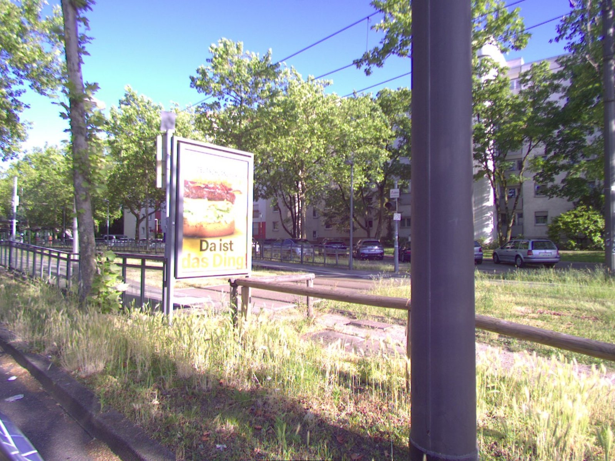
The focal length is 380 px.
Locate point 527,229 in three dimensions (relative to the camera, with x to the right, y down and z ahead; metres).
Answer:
(22.03, -0.11, 38.82)

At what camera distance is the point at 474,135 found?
1966 mm

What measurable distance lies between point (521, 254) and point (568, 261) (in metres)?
5.73

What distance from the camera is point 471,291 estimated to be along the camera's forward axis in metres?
9.76

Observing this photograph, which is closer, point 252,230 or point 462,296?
point 252,230

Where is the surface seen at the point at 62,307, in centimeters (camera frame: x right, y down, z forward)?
(-461, 141, 714)

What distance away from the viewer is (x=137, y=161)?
34.6 metres

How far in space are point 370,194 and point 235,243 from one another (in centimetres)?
4432

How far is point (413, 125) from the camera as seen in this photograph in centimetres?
203

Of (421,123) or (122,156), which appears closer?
(421,123)

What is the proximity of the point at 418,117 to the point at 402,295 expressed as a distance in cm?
710

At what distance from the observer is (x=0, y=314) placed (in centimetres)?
658

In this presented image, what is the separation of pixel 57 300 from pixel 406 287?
824 centimetres

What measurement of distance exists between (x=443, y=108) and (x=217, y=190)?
14.3 ft

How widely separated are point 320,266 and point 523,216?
30.2 metres

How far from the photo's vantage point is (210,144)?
19.0 ft

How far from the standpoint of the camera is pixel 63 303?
7.56 metres

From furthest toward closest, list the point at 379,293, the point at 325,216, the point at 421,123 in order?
1. the point at 325,216
2. the point at 379,293
3. the point at 421,123

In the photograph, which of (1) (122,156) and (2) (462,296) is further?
(1) (122,156)

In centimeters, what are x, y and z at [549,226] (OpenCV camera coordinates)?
(2128, -37, 3408)

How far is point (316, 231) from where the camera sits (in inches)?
2116

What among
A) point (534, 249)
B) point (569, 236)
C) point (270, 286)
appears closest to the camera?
point (270, 286)

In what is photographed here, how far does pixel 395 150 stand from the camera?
129 ft
